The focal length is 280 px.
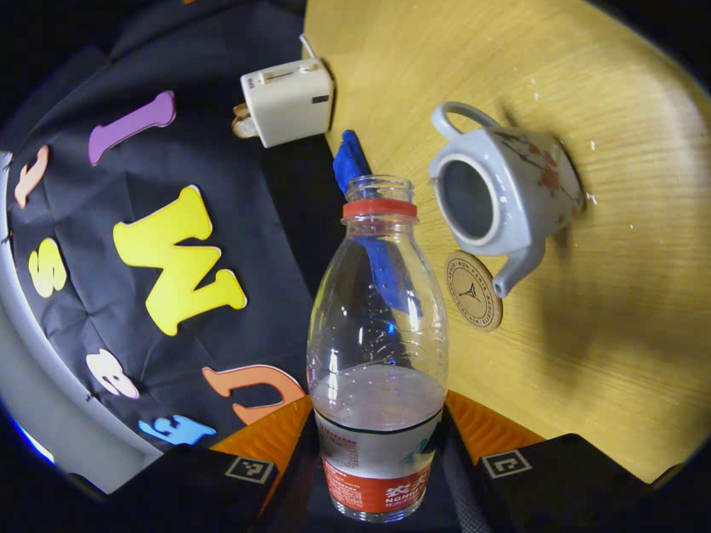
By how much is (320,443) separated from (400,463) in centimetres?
3.6

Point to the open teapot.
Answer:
(505, 191)

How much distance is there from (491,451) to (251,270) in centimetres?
58.9

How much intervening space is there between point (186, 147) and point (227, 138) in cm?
11.1

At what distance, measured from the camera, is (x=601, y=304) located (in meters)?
0.123

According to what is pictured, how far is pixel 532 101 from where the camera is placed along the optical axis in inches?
4.52

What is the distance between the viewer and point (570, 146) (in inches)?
4.19

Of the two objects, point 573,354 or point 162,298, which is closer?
point 573,354

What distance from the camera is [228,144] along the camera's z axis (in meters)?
0.524

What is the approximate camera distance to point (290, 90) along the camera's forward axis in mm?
335

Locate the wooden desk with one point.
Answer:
(646, 250)

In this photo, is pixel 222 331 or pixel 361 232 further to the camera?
pixel 222 331

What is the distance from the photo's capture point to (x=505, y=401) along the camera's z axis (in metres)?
0.301

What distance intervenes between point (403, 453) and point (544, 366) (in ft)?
0.692

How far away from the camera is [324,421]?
0.087m

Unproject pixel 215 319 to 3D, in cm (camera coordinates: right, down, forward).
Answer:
(-34.9, 14.3, 58.9)

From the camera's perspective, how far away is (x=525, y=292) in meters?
0.206

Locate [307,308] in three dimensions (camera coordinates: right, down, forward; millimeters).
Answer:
(-111, 108, 598)

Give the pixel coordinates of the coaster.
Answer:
[473,292]

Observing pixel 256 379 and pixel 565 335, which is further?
pixel 256 379
